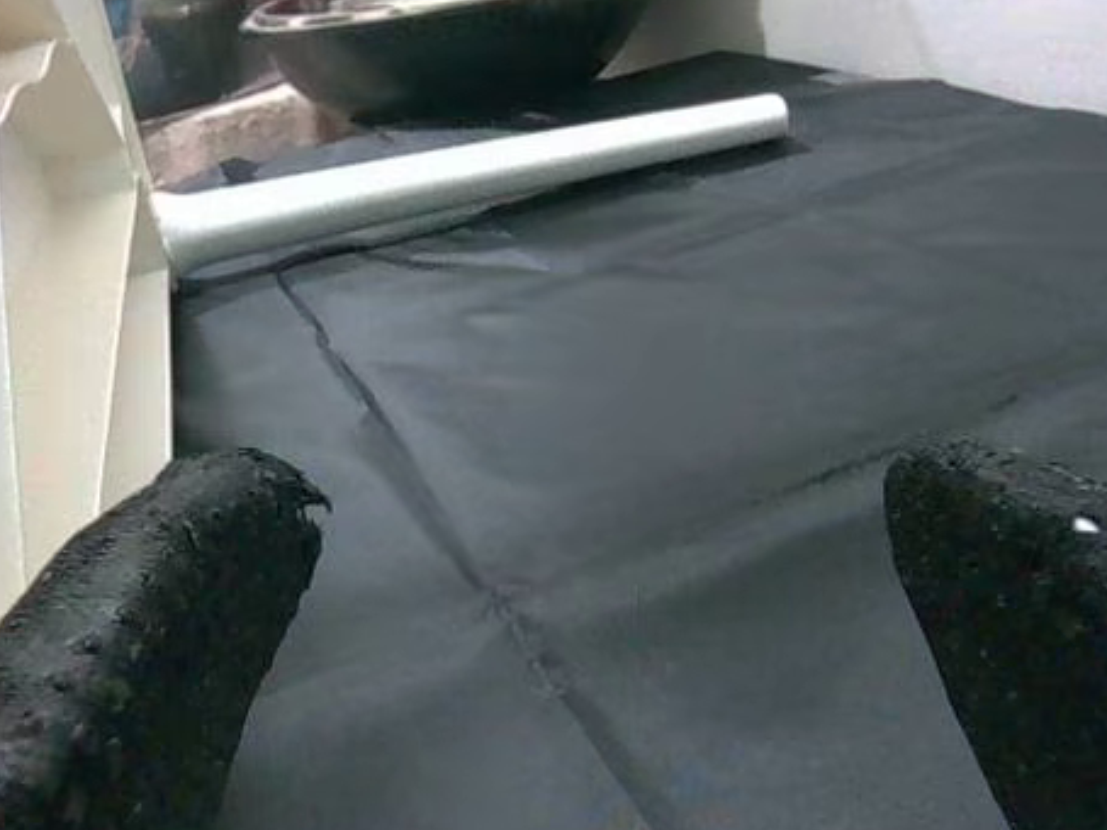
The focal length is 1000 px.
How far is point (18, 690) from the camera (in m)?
0.061
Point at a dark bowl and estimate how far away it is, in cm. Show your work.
Position in the image: (395, 64)
Endpoints: (275, 63), (625, 37)
Span in the image = sqrt((625 - 275)**2 + (63 - 37)**2) = 351 px
Actual span ~ 30.5 cm
Depth = focal length * actual span / span in the image = 1000 * 30.5 / 351 = 86.9 cm
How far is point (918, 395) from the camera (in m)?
0.349
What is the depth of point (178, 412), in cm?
43.0
